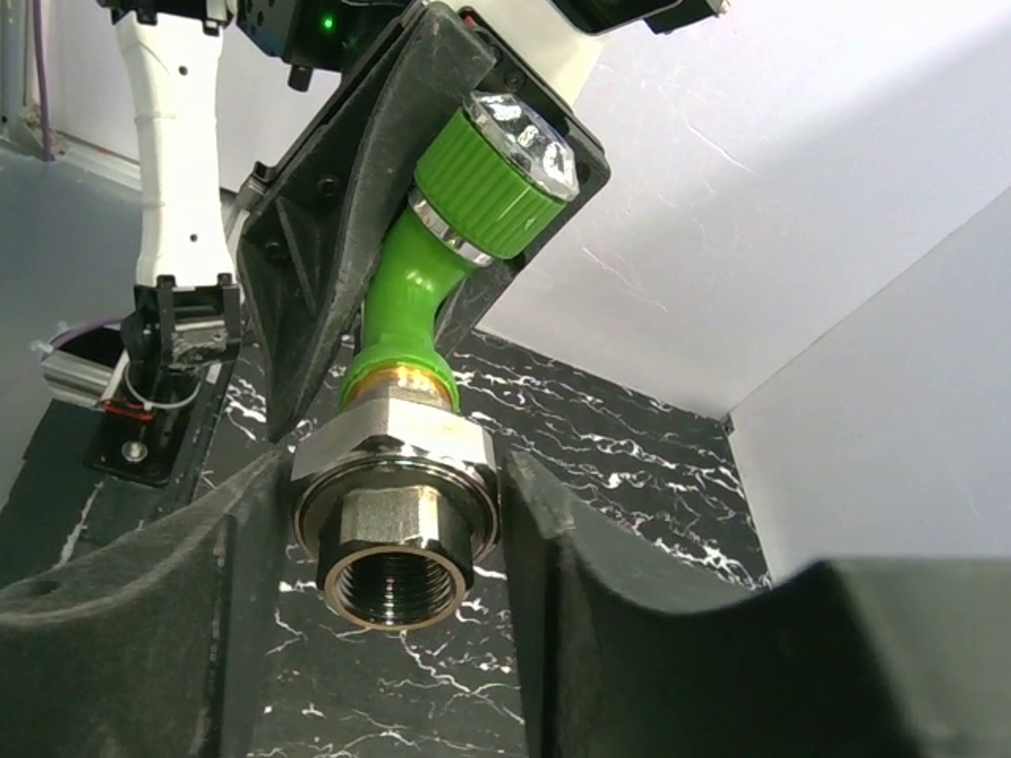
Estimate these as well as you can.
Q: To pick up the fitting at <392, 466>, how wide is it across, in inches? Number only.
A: 1.6
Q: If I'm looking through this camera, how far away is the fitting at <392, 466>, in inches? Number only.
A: 4.6
